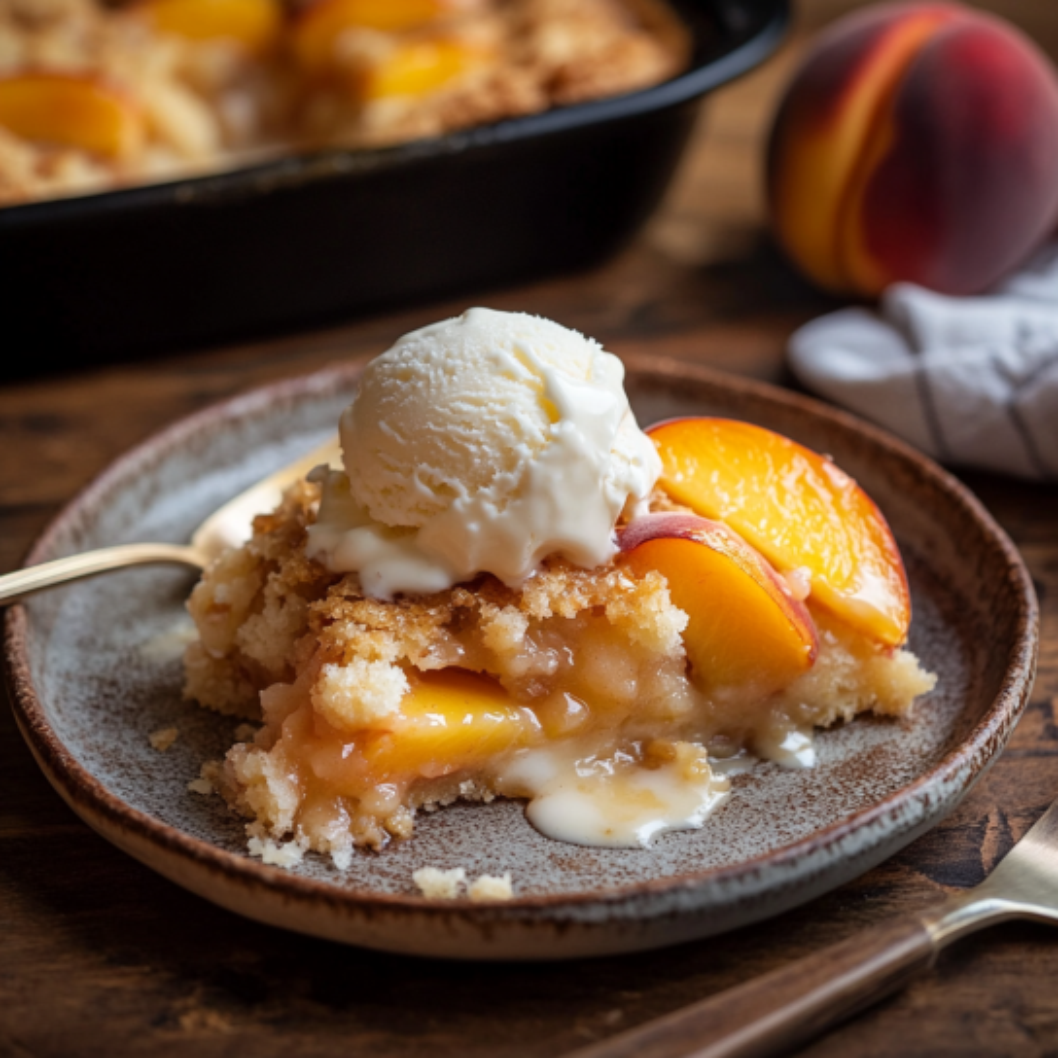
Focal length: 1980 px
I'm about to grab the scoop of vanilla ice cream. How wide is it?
Approx. 6.0 cm
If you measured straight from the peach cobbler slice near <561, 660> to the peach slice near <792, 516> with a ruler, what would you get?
Approx. 5.1 cm
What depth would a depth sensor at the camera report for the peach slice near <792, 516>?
Approx. 36.3 cm
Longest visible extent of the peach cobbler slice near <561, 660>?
Approx. 12.6 cm
